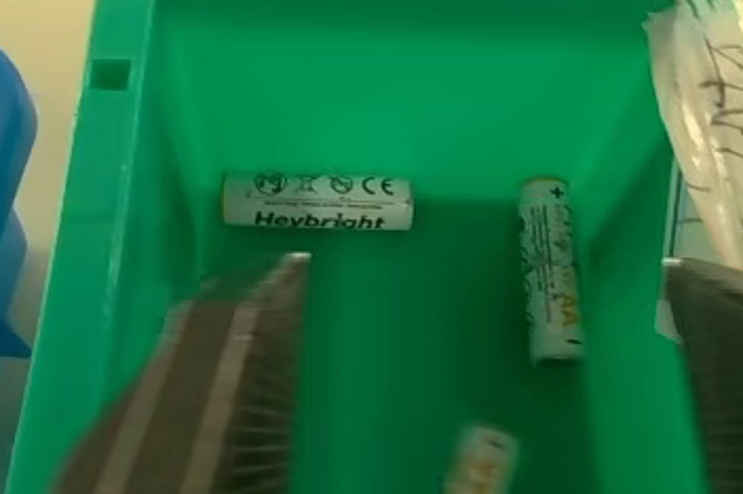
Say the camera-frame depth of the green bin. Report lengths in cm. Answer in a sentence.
From where the picture was taken, the green bin is about 16.3 centimeters away.
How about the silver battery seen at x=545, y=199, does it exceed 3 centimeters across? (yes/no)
No
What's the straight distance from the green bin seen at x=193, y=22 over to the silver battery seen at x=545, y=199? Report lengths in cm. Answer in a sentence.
The vector from the green bin seen at x=193, y=22 to the silver battery seen at x=545, y=199 has a length of 10.5 centimeters.
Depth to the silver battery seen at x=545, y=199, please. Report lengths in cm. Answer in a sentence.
Relative to the camera, the silver battery seen at x=545, y=199 sits at a depth of 22.0 centimeters.
